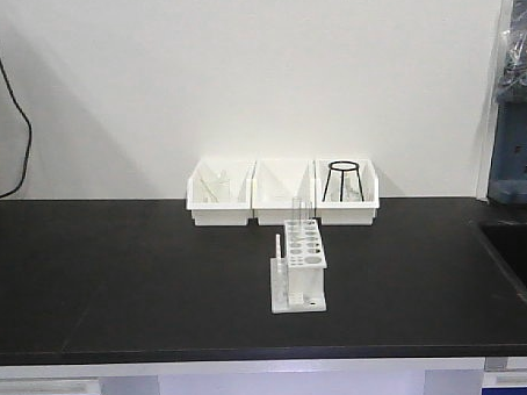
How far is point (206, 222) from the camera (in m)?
1.407
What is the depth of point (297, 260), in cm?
103.9
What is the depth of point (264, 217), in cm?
140.8
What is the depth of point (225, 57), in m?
1.461
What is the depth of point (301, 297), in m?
1.067
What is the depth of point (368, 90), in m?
1.492
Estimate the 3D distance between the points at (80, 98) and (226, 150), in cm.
40.2
